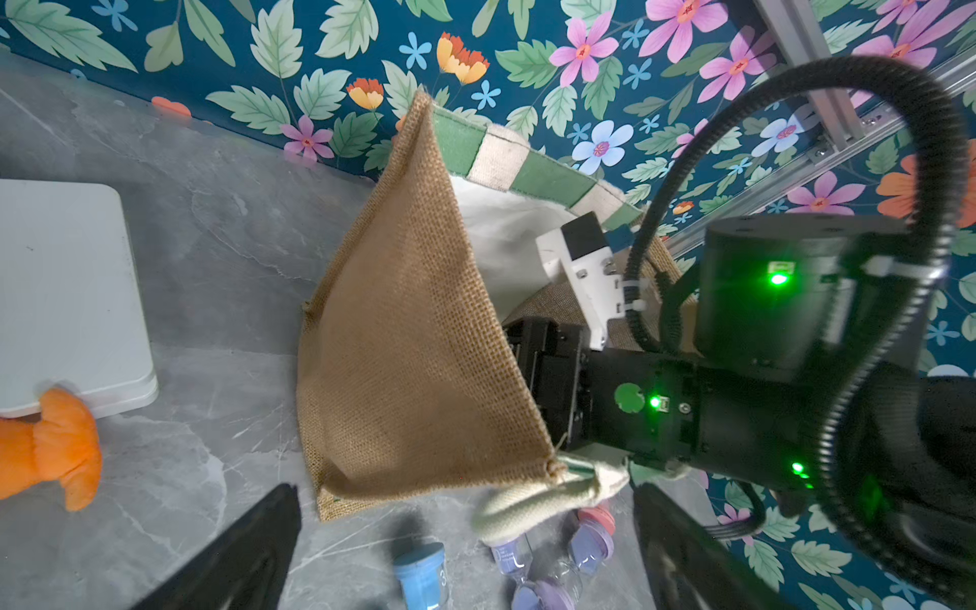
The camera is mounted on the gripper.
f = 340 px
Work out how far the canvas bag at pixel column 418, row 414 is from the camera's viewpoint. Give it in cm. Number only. 16.5
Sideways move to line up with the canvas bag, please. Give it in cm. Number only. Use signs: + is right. -2.6
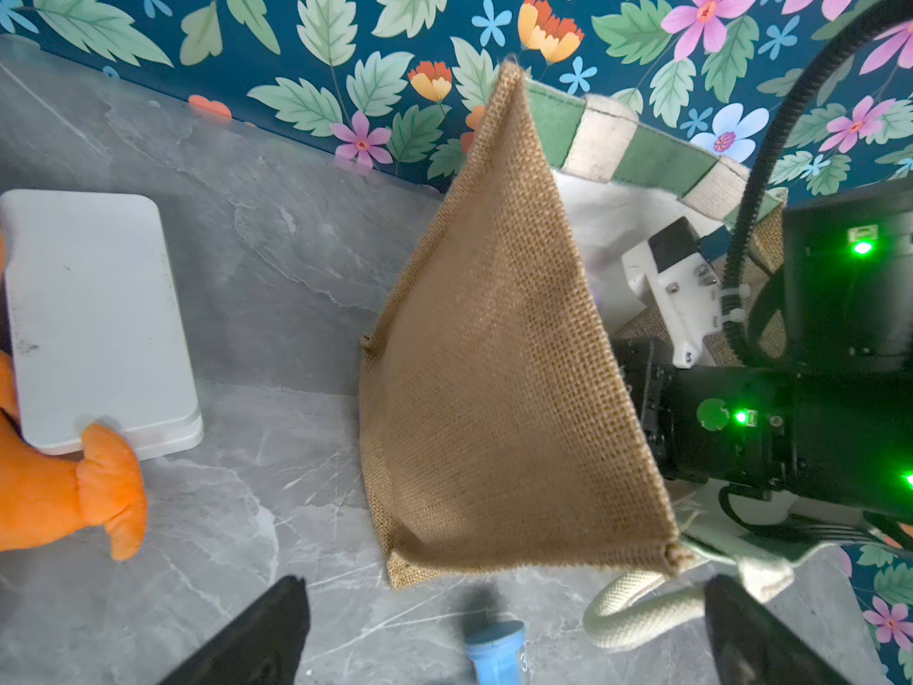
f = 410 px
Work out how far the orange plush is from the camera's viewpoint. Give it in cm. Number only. 19.4
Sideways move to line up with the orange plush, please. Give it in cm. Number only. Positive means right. -20.5
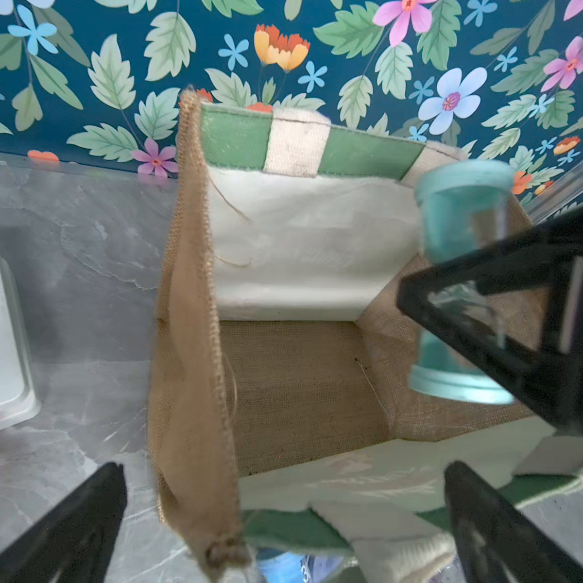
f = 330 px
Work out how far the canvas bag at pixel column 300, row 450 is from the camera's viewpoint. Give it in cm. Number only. 33.1
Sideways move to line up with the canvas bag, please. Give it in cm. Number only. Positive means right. +1.1
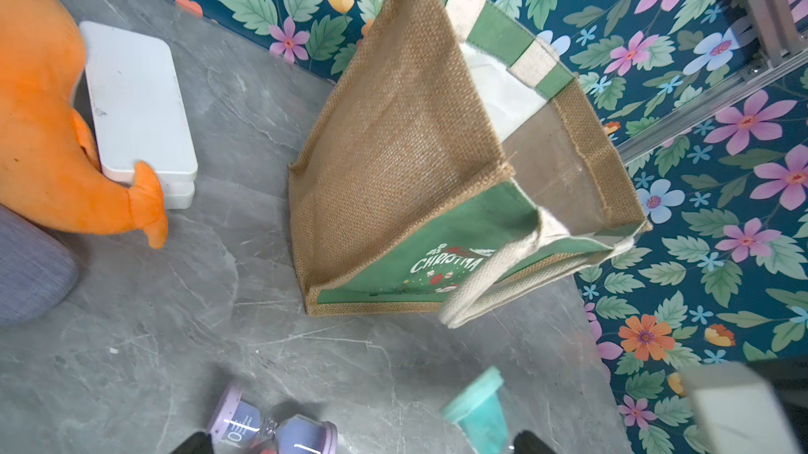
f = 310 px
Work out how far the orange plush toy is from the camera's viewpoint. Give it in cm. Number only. 19.8
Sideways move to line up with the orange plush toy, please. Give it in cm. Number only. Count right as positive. -22.7
